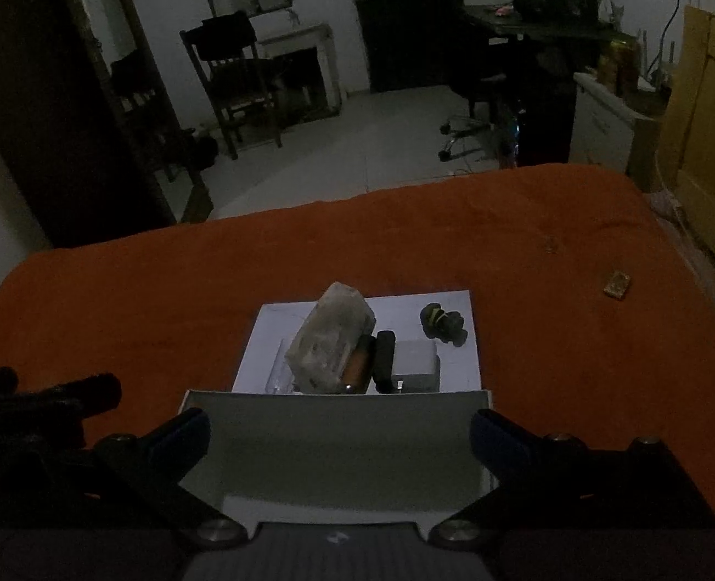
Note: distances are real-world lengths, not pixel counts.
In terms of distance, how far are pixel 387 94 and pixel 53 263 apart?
2.669 m

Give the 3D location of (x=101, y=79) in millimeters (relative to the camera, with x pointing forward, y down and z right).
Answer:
(1125, -778, -905)

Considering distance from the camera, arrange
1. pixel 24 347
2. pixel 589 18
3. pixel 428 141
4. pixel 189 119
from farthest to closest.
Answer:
pixel 189 119 → pixel 428 141 → pixel 589 18 → pixel 24 347

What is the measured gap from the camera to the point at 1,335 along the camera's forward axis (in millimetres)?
836

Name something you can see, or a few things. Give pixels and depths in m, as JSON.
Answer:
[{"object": "box", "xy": [338, 440], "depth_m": 0.501}]

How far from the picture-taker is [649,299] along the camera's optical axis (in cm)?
61.4

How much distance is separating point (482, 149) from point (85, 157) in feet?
6.137

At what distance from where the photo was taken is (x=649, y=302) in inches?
24.00

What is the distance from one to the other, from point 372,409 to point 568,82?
1448 millimetres

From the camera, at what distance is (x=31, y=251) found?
4.660 feet

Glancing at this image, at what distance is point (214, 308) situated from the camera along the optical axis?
78.3 centimetres

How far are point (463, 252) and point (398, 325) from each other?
0.239 m

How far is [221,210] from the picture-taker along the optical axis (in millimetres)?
2086

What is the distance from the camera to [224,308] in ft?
2.542

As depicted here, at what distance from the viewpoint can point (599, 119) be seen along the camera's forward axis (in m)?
1.026

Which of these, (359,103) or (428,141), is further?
(359,103)

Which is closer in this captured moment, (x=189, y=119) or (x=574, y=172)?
(x=574, y=172)

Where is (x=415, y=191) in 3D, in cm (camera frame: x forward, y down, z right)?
(95.2, -23.6, 13.6)
